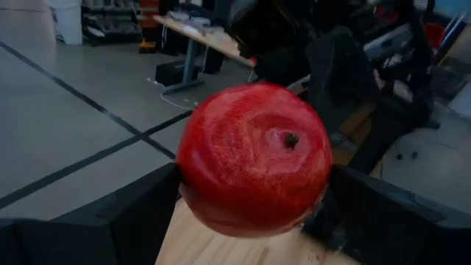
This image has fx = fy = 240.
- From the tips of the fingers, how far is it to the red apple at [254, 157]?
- About 2.0 centimeters from the red apple at [254, 157].
